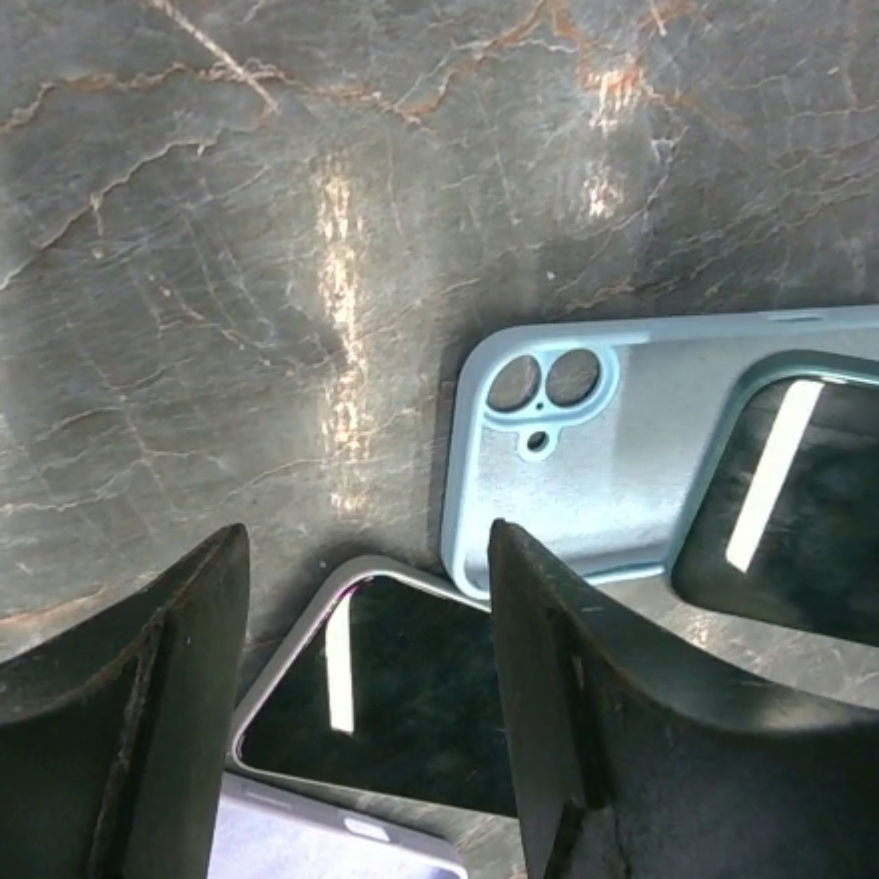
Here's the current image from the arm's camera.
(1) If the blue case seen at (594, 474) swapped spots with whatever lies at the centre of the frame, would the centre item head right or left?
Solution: right
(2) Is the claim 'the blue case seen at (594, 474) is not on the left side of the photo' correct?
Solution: yes
